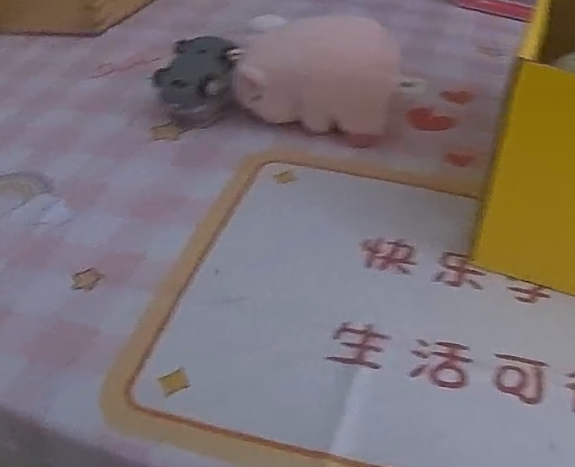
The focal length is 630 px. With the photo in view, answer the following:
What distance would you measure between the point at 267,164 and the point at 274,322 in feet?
0.431

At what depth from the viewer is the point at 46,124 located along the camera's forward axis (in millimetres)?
448

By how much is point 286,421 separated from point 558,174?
162 millimetres

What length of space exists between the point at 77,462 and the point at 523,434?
0.628 feet

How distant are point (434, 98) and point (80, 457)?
35.3cm

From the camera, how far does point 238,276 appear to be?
1.045 feet

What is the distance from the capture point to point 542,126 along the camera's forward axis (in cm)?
26.1

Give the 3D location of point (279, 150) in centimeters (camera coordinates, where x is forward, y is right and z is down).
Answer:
(40.8, -0.6, -5.3)

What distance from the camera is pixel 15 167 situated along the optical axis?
40.6 cm

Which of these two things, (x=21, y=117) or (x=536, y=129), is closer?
(x=536, y=129)

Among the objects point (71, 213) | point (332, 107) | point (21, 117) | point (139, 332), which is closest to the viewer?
point (139, 332)

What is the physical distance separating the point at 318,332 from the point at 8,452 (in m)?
0.159

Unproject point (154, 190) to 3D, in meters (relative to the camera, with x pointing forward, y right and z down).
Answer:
(0.377, -0.079, -0.027)

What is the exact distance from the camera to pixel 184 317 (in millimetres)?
298

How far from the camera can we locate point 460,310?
0.985 feet

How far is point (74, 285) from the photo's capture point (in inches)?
12.50

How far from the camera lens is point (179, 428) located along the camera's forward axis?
25.1 cm

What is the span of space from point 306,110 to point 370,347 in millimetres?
181

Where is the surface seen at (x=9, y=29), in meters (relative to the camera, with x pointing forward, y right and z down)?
(0.600, -0.290, -0.219)

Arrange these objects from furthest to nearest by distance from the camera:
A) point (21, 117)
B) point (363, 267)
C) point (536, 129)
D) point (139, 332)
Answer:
point (21, 117) > point (363, 267) > point (139, 332) > point (536, 129)

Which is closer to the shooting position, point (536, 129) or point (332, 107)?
point (536, 129)

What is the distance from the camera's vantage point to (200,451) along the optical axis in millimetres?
242
